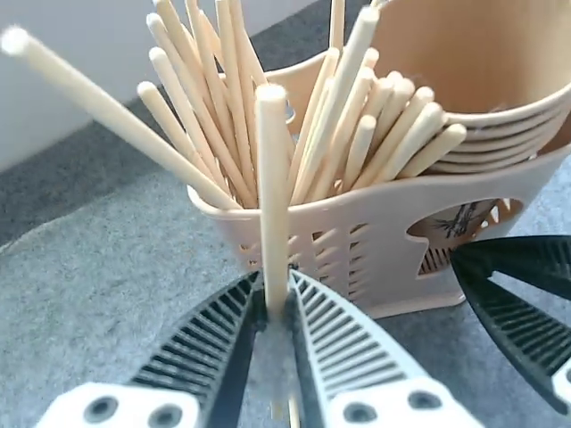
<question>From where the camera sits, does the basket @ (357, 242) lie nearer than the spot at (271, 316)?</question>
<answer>no</answer>
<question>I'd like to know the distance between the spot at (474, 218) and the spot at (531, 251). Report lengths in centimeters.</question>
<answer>Somewhere around 3.2 centimeters.</answer>
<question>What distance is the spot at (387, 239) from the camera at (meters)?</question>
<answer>Roughly 0.175 meters from the viewpoint.</answer>
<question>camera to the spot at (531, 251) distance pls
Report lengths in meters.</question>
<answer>Its depth is about 0.151 meters.</answer>
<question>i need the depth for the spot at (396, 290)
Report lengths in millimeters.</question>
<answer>Approximately 238 millimeters.</answer>
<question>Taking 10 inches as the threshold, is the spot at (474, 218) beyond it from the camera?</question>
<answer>no</answer>
